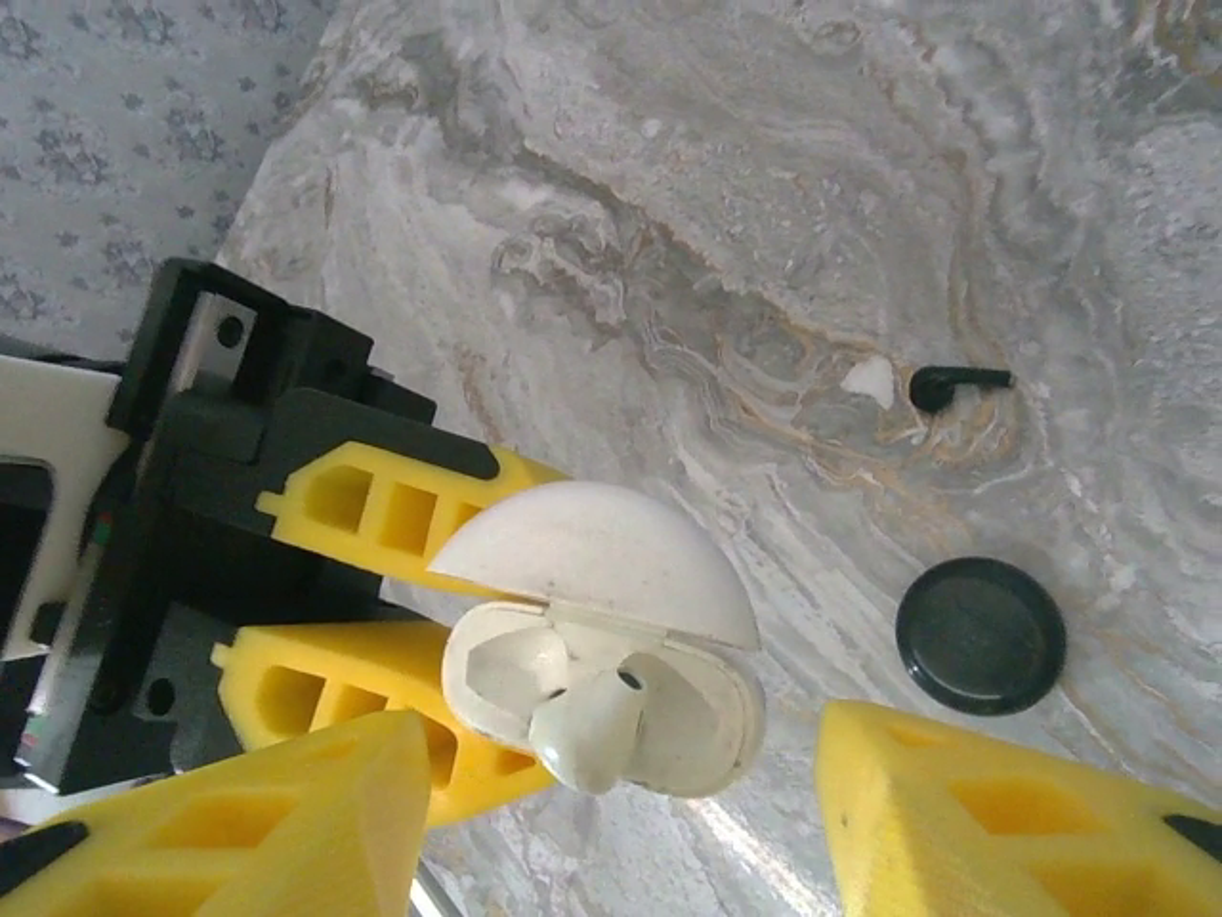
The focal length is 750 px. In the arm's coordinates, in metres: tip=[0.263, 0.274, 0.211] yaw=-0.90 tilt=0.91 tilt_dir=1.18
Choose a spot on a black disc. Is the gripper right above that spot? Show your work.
Black disc: pixel (980, 635)
Spot straight below the gripper: (628, 741)
Offset right in the image: about 0.022 m
Offset up in the image: about 0.022 m
Image right, in the arm's axes = (cos(yaw), sin(yaw)) = (cos(-0.90), sin(-0.90)) = (0.622, -0.783)
Image up, in the arm's axes = (-sin(yaw), cos(yaw)) = (0.783, 0.622)
Move = offset right * image right + offset up * image up = 0.022 * (0.622, -0.783) + 0.022 * (0.783, 0.622) = (0.031, -0.004) m
Goal = tip + move = (0.263, 0.274) + (0.031, -0.004) = (0.294, 0.270) m
Length of the move = sqrt(0.031^2 + (-0.004)^2) = 0.031 m
Lined up (within 0.02 m)? 0.031 >= 0.02, so no
